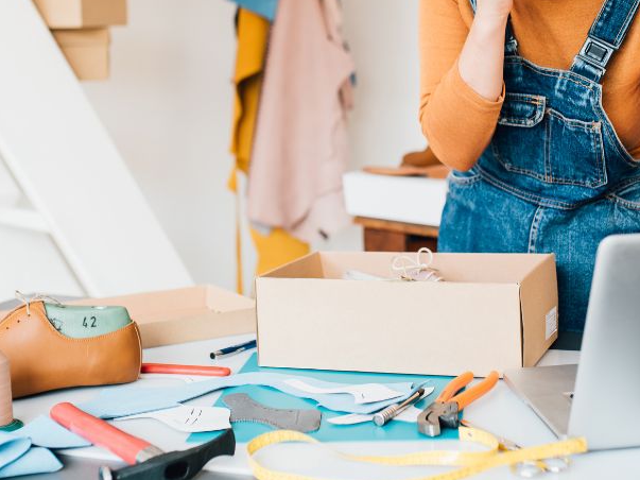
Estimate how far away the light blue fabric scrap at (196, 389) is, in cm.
106.8
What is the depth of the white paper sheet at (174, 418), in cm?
102.8
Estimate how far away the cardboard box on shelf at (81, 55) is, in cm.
218.2
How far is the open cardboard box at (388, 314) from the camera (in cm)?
115.4
